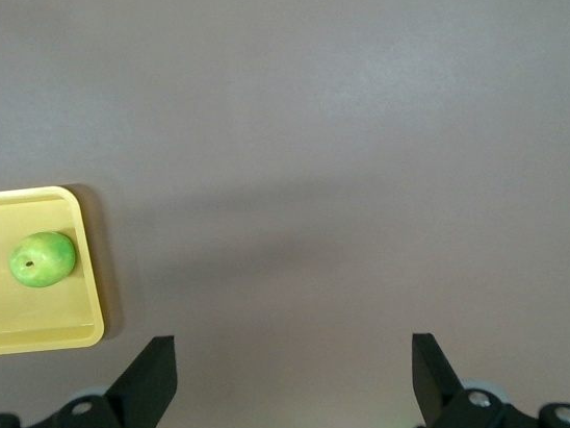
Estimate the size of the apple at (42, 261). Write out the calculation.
True span ≈ 8.0 cm
Edge pixels: (42, 232), (42, 286)
Span in pixels = 286 - 232 = 54 px
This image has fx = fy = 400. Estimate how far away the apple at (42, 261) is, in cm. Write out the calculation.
Depth = focal length * true span / span in pixels = 400 * 8.0 / 54 = 59.3 cm
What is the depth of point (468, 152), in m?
0.60
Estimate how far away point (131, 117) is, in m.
0.61
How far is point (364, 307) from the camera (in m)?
0.65
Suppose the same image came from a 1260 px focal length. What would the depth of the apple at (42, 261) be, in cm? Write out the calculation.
Depth = focal length * true span / span in pixels = 1260 * 8.0 / 54 = 186.7 cm
